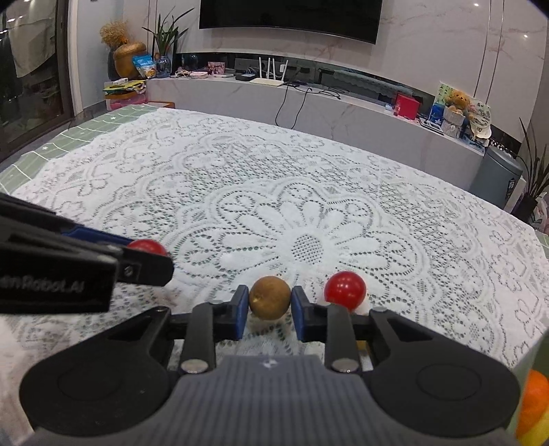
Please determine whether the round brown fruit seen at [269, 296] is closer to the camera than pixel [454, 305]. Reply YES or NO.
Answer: YES
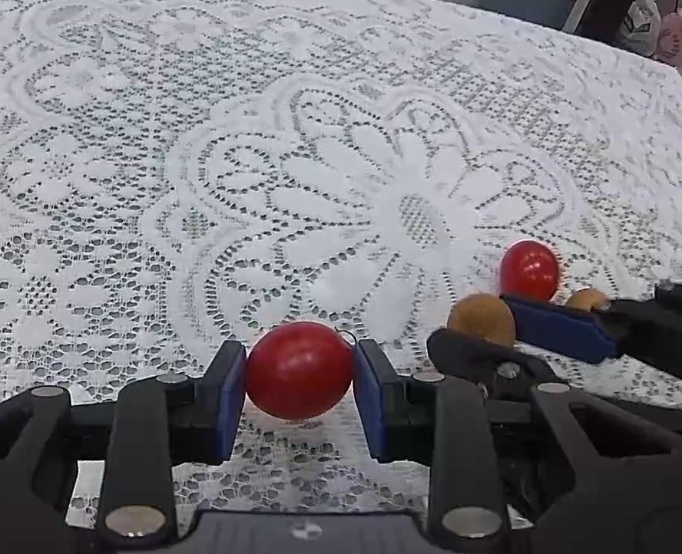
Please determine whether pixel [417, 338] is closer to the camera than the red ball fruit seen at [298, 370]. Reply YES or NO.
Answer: NO
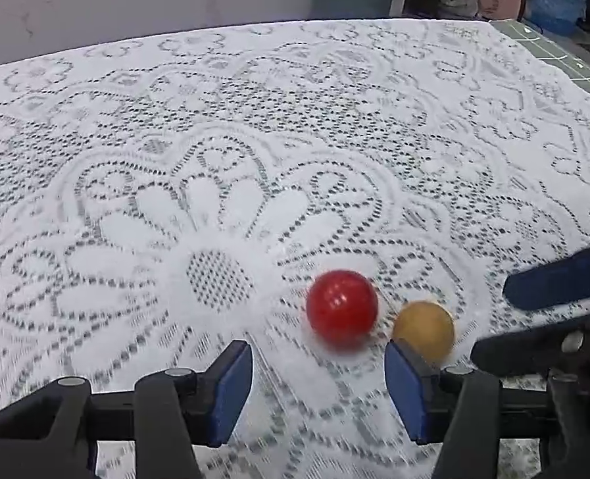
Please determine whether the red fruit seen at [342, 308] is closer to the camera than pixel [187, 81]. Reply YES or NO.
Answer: YES
